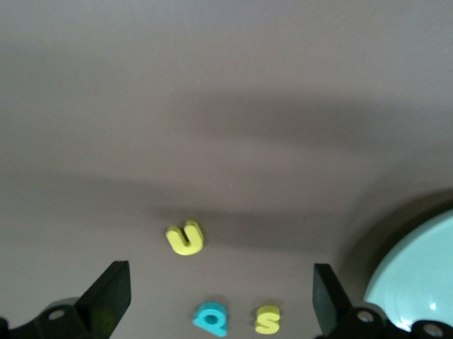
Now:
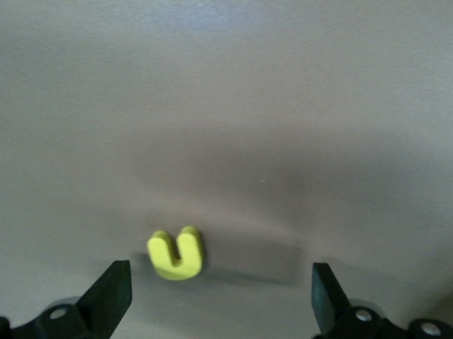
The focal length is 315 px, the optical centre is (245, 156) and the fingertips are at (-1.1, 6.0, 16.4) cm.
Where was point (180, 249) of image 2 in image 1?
[187, 235]
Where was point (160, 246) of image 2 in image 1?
[174, 235]
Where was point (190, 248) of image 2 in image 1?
[193, 234]
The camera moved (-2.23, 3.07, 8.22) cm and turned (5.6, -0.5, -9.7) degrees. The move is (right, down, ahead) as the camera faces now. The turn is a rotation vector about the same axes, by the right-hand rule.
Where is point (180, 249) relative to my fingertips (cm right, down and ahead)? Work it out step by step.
Match in image 1: (187, 235)
Lens distortion: small
Without the rotation = (187, 235) rotated by (-5.6, 0.5, 9.7) degrees = (173, 257)
Disparity in y = 257 - 249 = 8 px, too small to triangulate
Depth ≈ 15.0 cm
Right of the camera = (x - centre x) · depth / focal length = (180 - 245) · 15.0 / 315 = -3.1 cm
Down from the camera = (y - centre y) · depth / focal length = (249 - 156) · 15.0 / 315 = 4.4 cm
From the fingertips = (right, down, depth) - fingertips = (-3.1, 4.4, 15.0) - (-1.1, 6.0, 16.4) = (-2.0, -1.6, -1.4) cm
Would the fingertips close on that exact spot? maybe
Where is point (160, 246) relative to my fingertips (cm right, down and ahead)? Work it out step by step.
Match in image 1: (174, 235)
Lens distortion: small
Without the rotation = (174, 235) rotated by (-5.6, 0.5, 9.7) degrees = (160, 255)
Disparity in y = 255 - 246 = 9 px, too small to triangulate
Depth ≈ 14.9 cm
Right of the camera = (x - centre x) · depth / focal length = (160 - 245) · 14.9 / 315 = -4.0 cm
Down from the camera = (y - centre y) · depth / focal length = (246 - 156) · 14.9 / 315 = 4.3 cm
From the fingertips = (right, down, depth) - fingertips = (-4.0, 4.3, 14.9) - (-1.1, 6.0, 16.4) = (-2.9, -1.7, -1.5) cm
Would the fingertips close on that exact spot? no
